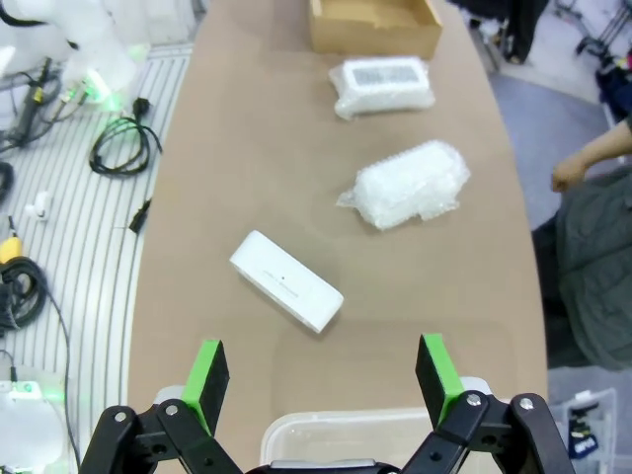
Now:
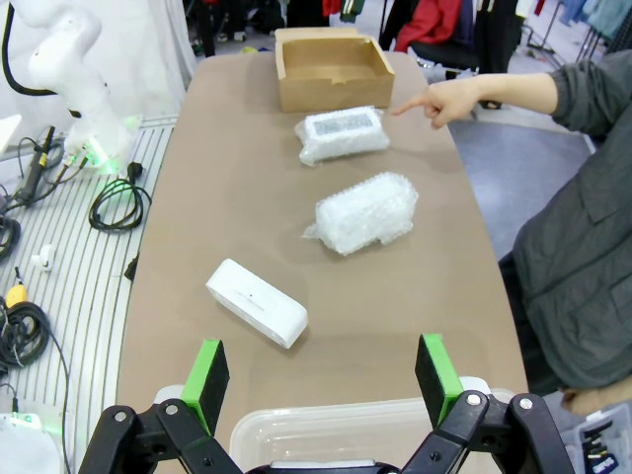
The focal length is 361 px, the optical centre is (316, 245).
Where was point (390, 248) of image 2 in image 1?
[430, 224]
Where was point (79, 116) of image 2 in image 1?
[78, 47]
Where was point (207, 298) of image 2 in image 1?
[229, 270]
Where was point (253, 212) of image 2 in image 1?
[280, 169]
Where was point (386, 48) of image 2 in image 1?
out of view
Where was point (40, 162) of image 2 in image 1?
[35, 98]
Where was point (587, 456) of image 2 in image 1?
[571, 434]
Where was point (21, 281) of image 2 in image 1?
[15, 233]
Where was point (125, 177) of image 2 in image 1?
[130, 114]
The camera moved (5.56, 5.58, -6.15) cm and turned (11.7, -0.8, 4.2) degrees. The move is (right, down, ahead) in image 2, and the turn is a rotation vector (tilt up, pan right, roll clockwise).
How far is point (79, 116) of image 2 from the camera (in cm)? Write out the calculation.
Match in image 1: (78, 47)
Lens distortion: too large to triangulate
Depth by eye ~ 72.4 cm
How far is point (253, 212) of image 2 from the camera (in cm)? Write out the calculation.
Match in image 1: (280, 169)
Lens distortion: small
With the camera's turn undone = (280, 169) rotated by (-11.7, 0.8, -4.2) degrees = (283, 246)
Shift in y = 246 - 212 = 34 px
Pixels from centre = 246 - 245 = 1 px
Depth = (focal length * move down - pixels from centre * move ahead) / shift = (361 * 5.58 - 1 * (-6.15)) / 34 = (2014.38 - (-6.15)) / 34 = 2020.53 / 34 = 59.4 cm
